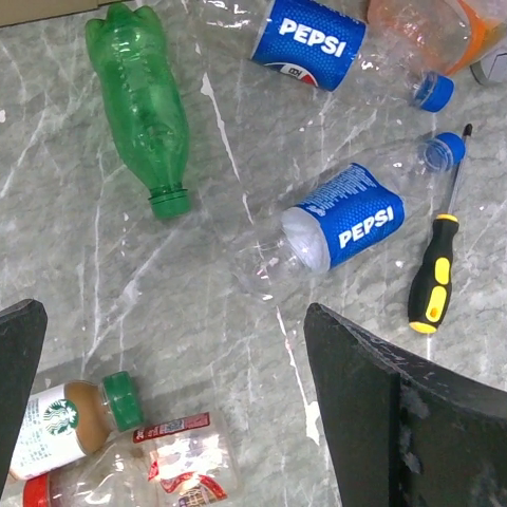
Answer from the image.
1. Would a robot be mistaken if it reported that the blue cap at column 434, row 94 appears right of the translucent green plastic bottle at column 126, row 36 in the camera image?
No.
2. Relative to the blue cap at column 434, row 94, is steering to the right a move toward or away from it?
Toward.
